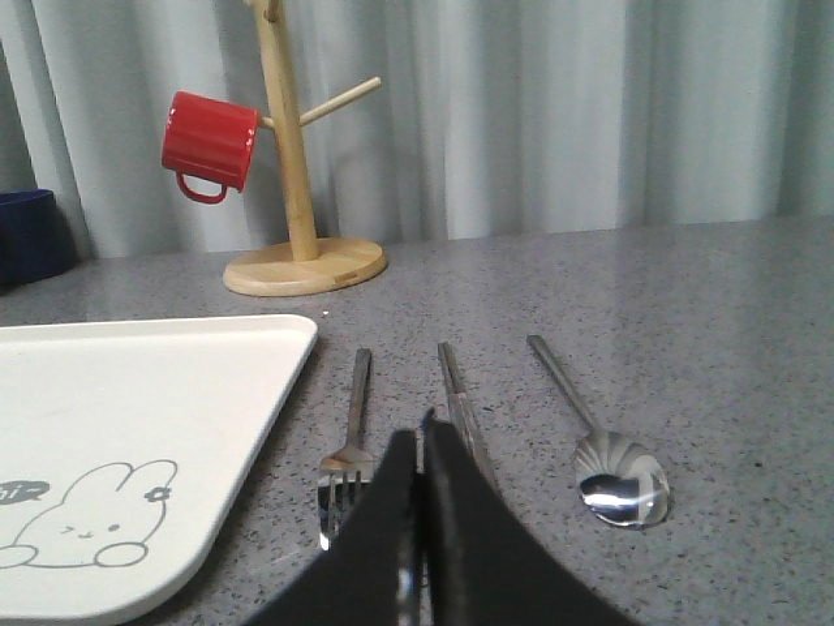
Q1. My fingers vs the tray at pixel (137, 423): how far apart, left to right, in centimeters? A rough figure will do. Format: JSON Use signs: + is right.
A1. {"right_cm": -15}

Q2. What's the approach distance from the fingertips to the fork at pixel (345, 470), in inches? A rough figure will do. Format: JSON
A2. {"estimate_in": 5}

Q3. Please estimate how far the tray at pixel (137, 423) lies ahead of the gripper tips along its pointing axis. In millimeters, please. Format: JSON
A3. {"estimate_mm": 206}

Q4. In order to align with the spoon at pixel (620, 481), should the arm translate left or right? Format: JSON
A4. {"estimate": "right"}

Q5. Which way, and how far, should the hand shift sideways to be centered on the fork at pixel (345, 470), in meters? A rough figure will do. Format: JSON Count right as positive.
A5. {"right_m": -0.03}

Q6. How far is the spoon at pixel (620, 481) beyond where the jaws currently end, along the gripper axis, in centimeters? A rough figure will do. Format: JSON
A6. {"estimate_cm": 13}

